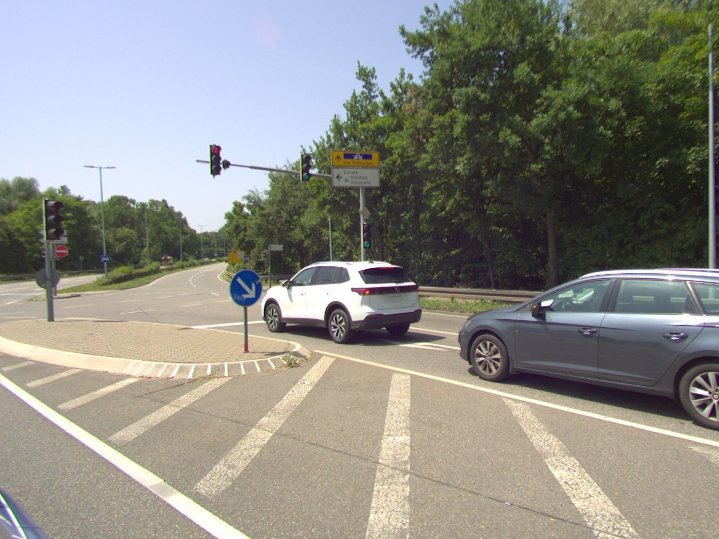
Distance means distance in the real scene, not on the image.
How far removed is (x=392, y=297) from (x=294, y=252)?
37.1 m

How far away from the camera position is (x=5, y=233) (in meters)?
67.2

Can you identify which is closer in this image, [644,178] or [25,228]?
[644,178]

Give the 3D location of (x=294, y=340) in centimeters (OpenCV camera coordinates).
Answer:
(-140, 148, 1064)

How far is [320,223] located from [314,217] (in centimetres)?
74

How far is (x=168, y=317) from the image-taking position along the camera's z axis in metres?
16.0

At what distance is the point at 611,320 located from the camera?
4.97 metres

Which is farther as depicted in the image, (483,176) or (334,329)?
(483,176)

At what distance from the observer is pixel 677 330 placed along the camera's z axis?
4.55m

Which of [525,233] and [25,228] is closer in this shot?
[525,233]

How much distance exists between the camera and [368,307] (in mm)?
9448

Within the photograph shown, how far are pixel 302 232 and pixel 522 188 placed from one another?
2054 cm

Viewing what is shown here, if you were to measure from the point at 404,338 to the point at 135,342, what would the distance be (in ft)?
16.9

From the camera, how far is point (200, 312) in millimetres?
17658

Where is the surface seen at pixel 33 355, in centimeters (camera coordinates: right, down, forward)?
(-579, 148, 909)

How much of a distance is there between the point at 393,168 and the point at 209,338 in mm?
15002

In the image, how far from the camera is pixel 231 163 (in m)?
20.0

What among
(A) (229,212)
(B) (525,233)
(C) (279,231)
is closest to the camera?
(B) (525,233)

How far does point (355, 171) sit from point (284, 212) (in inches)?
829

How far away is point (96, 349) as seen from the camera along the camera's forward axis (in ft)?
28.7

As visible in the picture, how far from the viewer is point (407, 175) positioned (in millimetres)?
24253

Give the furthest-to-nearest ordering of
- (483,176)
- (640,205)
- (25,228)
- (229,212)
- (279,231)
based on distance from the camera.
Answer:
1. (25,228)
2. (229,212)
3. (279,231)
4. (483,176)
5. (640,205)

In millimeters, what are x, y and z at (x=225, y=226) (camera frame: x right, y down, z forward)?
(-16606, -5245, 62017)
